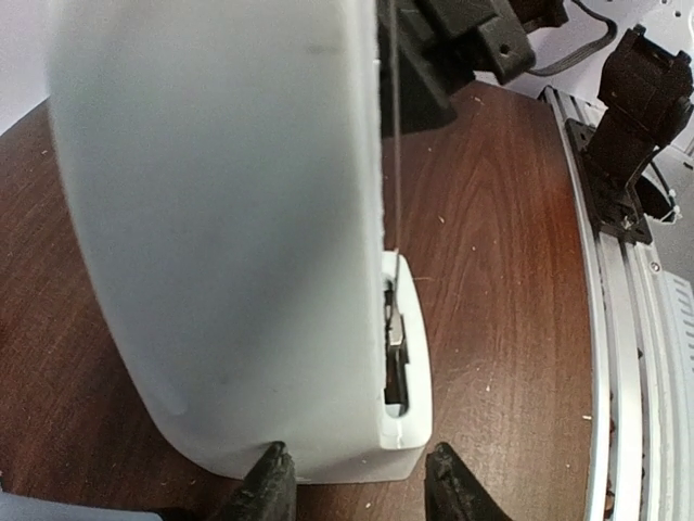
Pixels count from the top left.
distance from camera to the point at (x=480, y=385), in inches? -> It's about 7.3 in away.
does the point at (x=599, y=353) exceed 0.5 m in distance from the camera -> no
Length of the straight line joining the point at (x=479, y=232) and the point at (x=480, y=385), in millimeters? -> Somewhere around 115 mm.
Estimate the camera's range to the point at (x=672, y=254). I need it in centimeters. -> Roughly 26.0 cm from the viewpoint.
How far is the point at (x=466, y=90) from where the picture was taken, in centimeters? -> I'd say 40.1 cm.
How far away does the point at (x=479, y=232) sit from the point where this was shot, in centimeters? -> Close to 25.4 cm.
